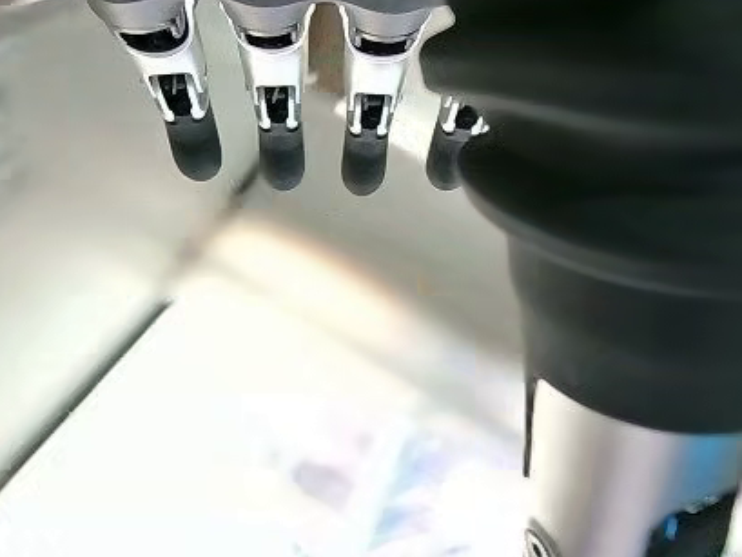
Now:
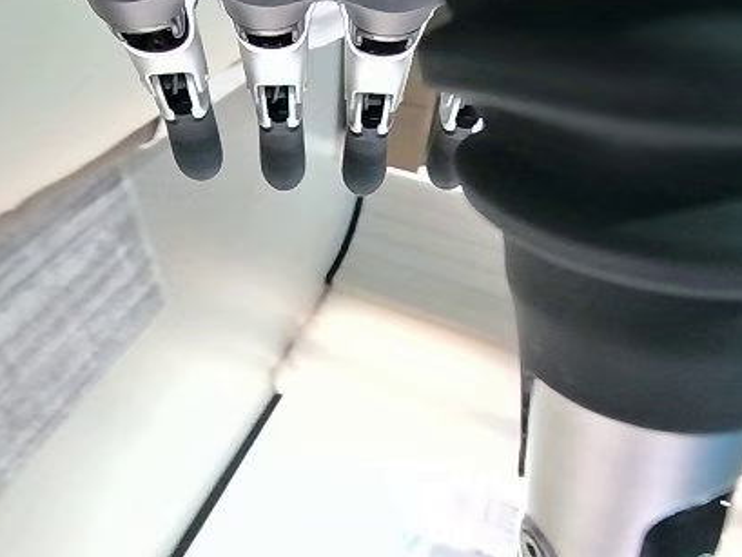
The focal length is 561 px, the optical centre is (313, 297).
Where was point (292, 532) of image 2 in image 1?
[157, 434]
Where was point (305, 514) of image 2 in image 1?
[173, 419]
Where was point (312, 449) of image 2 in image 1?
[191, 359]
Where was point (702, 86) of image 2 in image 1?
on the gripper
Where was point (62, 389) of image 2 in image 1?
out of view
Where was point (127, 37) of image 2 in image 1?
on the gripper
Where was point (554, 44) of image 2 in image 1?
on the gripper
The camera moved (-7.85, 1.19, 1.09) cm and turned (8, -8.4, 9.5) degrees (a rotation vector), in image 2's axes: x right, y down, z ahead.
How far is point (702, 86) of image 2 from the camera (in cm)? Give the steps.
Match in image 1: it moves with the camera, so can't triangulate
Depth ≈ 4.7 cm
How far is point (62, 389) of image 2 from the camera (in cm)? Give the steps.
Match in image 1: out of view, so can't triangulate
Depth ≈ 109.4 cm
